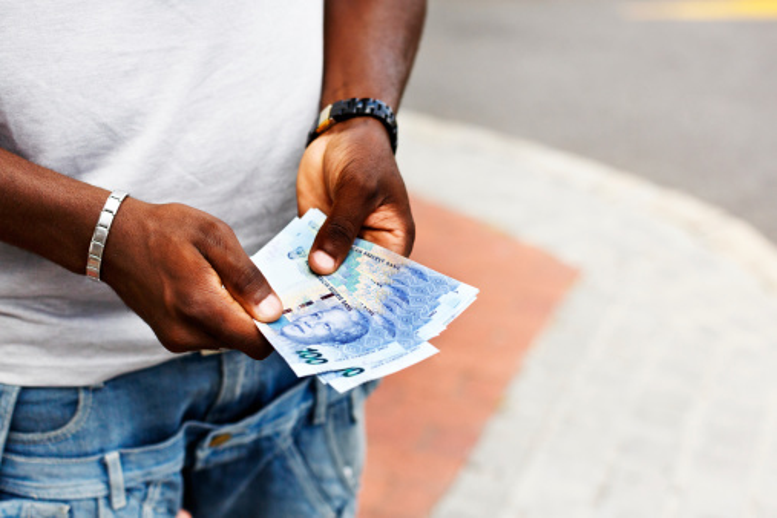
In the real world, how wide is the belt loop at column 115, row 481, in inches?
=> Roughly 0.4 inches.
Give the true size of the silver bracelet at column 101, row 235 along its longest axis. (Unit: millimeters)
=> Estimated 61 millimeters.
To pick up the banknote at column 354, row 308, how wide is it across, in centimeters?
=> Around 15.2 centimeters, I'd say.
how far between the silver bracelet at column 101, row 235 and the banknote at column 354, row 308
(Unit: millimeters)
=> About 200 millimeters, straight-line.
